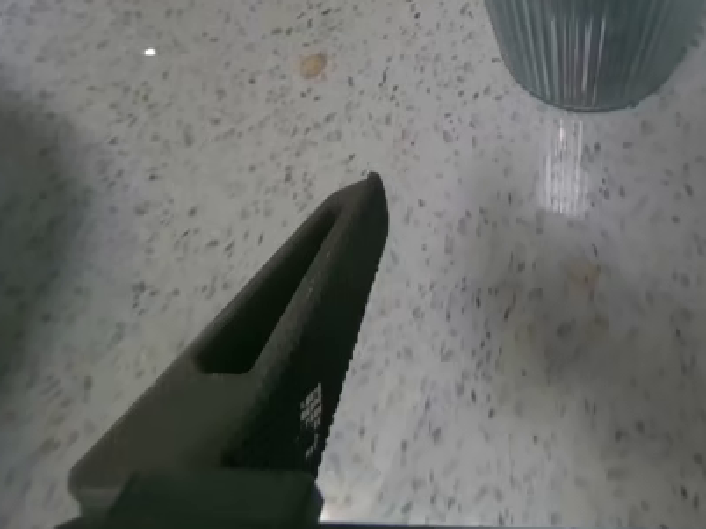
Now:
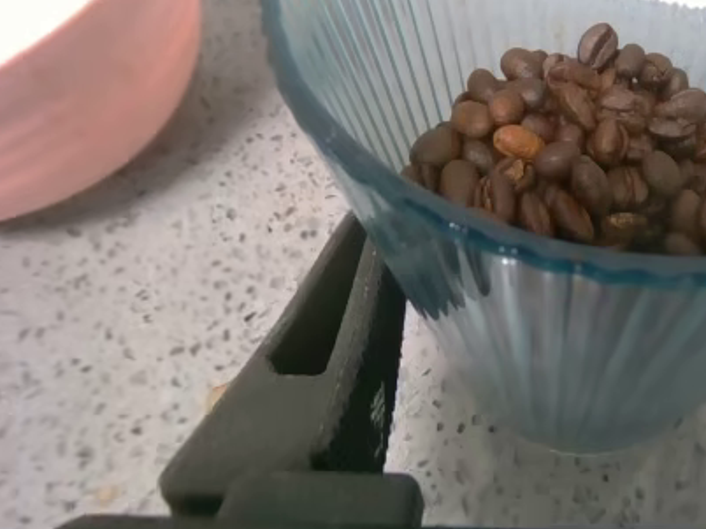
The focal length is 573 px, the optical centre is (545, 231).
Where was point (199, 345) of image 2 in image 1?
[291, 29]
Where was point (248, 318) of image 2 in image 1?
[325, 13]
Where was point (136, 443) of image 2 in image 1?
[253, 88]
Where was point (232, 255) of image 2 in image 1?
out of view
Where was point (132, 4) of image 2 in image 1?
out of view
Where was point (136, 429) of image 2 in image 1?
[252, 79]
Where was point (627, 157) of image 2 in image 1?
out of view
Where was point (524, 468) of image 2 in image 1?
[517, 124]
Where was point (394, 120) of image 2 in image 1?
out of view
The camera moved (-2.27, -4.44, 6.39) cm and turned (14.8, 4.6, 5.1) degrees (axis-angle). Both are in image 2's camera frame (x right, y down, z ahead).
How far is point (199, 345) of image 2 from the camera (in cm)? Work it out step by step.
In image 1: (291, 29)
Lens distortion: small
Without the rotation = (291, 29) rotated by (-14.8, -4.6, -5.1) degrees = (238, 205)
Disparity in y = 205 - 345 = -140 px
Pixels from centre = 205 - 231 = -26 px
Depth = (focal length × move down - pixels from centre × move ahead) / disparity = (573 × (-4.44) - (-26) × 6.39) / (-140) = (-2544.12 - (-166.14)) / (-140) = -2377.98 / (-140) = 17.0 cm
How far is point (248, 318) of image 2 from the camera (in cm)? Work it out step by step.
In image 1: (325, 13)
Lens distortion: small
Without the rotation = (325, 13) rotated by (-14.8, -4.6, -5.1) degrees = (273, 187)
Disparity in y = 187 - 318 = -131 px
Pixels from centre = 187 - 231 = -44 px
Depth = (focal length × move down - pixels from centre × move ahead) / disparity = (573 × (-4.44) - (-44) × 6.39) / (-131) = (-2544.12 - (-281.16)) / (-131) = -2262.96 / (-131) = 17.3 cm
